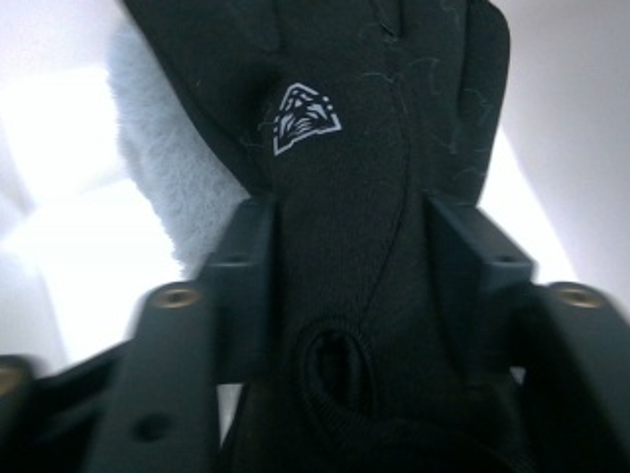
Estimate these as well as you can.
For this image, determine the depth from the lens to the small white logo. roughly 10.5 cm
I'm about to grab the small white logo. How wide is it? roughly 1.4 cm
